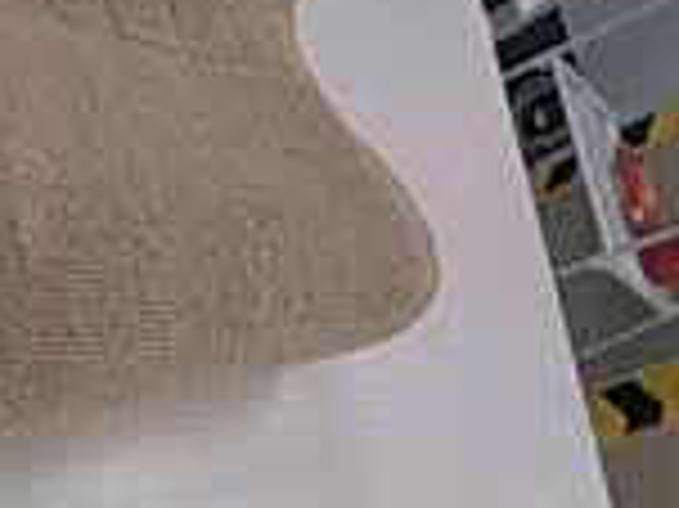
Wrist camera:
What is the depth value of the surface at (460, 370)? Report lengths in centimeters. Estimated at 45.1 cm.
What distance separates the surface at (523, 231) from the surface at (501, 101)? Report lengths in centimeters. Approximately 11.0 cm.
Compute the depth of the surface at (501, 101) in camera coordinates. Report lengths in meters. Looks like 0.659 m.
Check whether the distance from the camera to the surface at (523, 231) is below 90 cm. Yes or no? yes
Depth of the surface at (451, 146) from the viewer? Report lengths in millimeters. It's about 565 mm away.
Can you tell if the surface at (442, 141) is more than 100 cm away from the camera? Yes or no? no
